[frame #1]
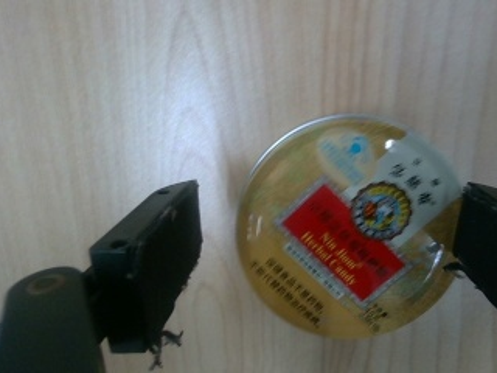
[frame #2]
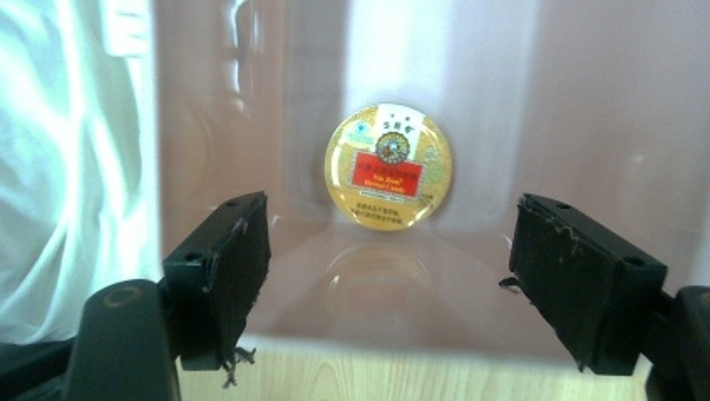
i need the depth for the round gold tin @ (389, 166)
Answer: 20.3 centimeters
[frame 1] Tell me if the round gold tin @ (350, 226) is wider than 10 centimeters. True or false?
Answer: False
